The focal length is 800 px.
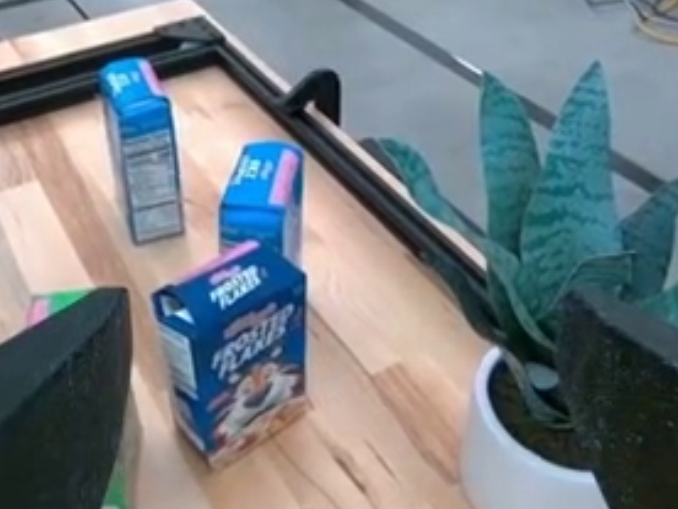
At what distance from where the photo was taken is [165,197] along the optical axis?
23.62 inches

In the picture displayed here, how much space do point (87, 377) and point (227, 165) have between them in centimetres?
62.5

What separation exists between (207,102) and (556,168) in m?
0.467

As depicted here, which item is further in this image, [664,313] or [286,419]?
[286,419]

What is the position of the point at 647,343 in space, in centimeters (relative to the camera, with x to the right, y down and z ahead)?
(3.3, 0.9, 9.0)

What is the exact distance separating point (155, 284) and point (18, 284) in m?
0.105

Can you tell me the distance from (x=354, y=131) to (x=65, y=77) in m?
1.592

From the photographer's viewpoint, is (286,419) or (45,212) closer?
(286,419)

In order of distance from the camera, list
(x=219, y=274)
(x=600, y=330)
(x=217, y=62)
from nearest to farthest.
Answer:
1. (x=600, y=330)
2. (x=219, y=274)
3. (x=217, y=62)

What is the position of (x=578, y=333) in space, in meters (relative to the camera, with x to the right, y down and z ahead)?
(0.030, 0.010, 0.105)

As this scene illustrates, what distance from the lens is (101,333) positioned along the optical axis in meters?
0.090

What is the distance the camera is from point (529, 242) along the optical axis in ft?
1.323

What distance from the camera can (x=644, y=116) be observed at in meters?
2.442

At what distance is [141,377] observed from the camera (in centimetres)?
52.3

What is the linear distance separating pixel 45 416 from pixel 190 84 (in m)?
0.767

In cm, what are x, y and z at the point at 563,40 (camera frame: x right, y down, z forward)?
(78.9, -76.0, 281.3)

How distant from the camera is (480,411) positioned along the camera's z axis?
1.413 feet

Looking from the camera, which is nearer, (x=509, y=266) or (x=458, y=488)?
(x=509, y=266)

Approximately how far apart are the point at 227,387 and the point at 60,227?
27.3cm

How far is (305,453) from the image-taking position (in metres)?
0.487

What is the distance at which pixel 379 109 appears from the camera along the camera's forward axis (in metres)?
2.430

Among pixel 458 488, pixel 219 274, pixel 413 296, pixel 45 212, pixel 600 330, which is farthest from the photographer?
pixel 45 212

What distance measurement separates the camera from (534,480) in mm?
415
